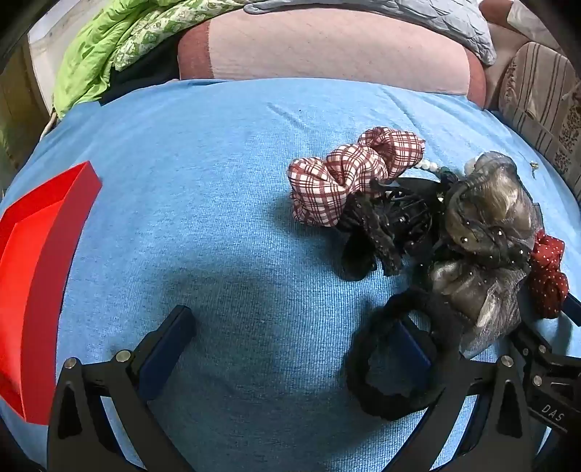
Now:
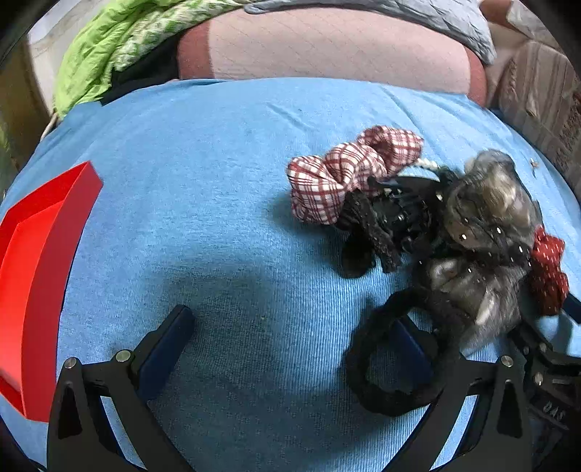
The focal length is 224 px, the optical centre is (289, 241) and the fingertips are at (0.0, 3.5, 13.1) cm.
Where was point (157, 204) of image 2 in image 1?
[156, 205]
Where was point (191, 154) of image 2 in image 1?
[191, 155]
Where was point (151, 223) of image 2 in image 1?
[150, 224]
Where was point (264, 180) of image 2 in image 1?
[264, 181]
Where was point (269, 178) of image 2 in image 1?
[269, 180]
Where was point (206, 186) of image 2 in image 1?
[206, 187]
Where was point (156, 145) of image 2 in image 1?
[155, 145]
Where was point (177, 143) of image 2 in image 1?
[176, 143]
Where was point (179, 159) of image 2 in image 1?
[178, 159]
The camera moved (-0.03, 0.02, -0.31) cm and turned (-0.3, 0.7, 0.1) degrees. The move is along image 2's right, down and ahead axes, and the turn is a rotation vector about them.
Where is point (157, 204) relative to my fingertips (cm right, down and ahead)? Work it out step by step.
In image 1: (156, 205)
Lens distortion: too large to triangulate
Depth ~ 14.8 cm
Right of the camera ~ -10.0 cm
Down from the camera ~ -2.8 cm
Offset = (right, down, depth) - fingertips = (-10.0, -2.8, 14.8) - (0.0, 3.5, 13.1) = (-10.0, -6.3, 1.7) cm
Between the fingers? no
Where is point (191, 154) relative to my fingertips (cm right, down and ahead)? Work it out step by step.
In image 1: (191, 155)
Lens distortion: too large to triangulate
Depth ~ 18.4 cm
Right of the camera ~ -9.1 cm
Down from the camera ~ -8.2 cm
Offset = (right, down, depth) - fingertips = (-9.1, -8.2, 18.4) - (0.0, 3.5, 13.1) = (-9.1, -11.7, 5.3) cm
Between the fingers? no
